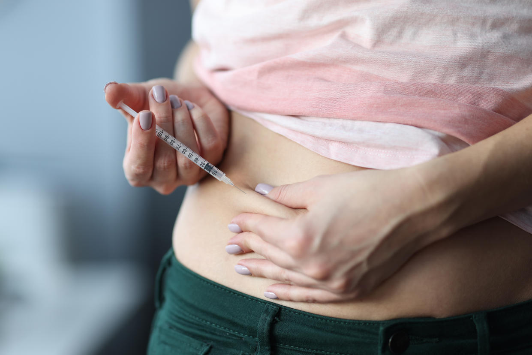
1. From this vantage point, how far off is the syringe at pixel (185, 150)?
388 mm
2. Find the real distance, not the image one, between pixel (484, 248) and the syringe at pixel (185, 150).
202 mm
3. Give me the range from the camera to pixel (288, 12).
377 mm
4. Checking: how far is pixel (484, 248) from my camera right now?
344 mm
